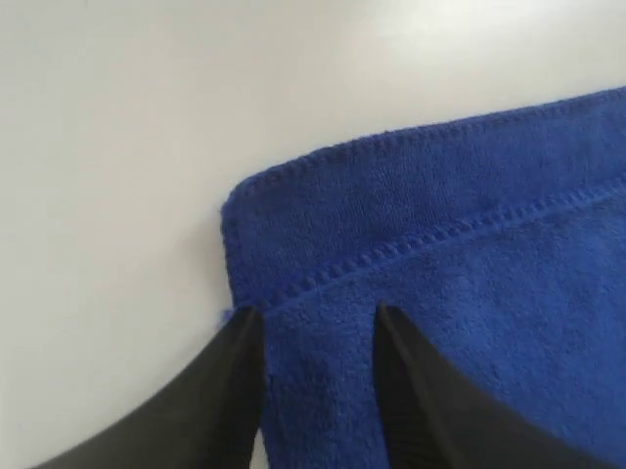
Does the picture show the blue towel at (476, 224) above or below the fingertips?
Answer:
above
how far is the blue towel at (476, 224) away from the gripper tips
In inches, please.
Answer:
3
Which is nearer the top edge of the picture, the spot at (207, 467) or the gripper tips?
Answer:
the gripper tips
